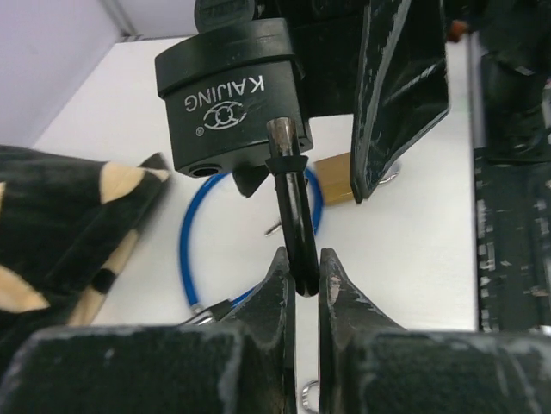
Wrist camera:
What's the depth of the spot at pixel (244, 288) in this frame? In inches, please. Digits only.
16.1
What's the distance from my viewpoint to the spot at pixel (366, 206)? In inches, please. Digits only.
16.7
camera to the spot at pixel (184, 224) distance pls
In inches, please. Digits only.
18.7
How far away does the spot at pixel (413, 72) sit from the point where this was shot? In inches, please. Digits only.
6.3
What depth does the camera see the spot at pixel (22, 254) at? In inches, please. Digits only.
15.0
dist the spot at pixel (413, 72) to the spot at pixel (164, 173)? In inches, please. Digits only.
15.7
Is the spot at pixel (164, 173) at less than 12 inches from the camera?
No.
